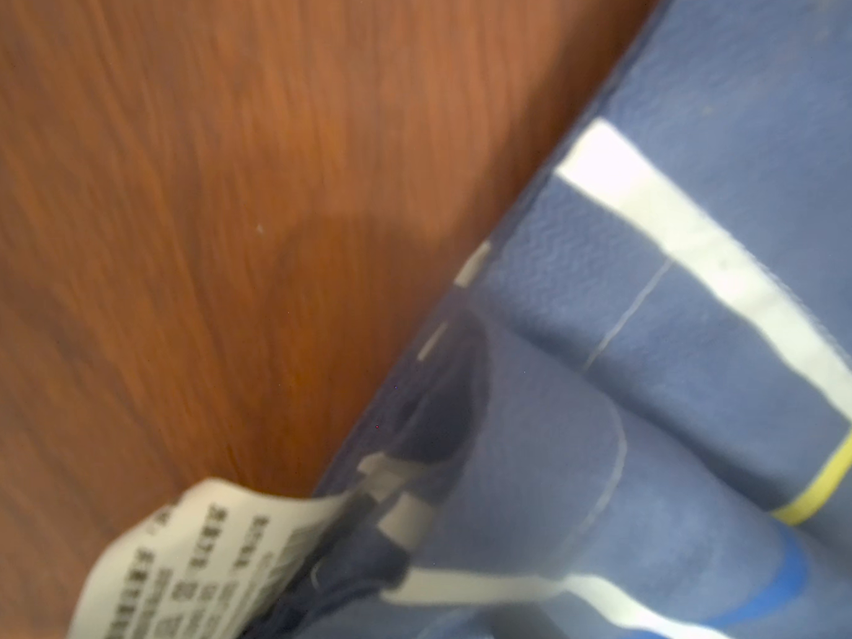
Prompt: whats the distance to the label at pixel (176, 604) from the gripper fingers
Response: approx 0.047 meters

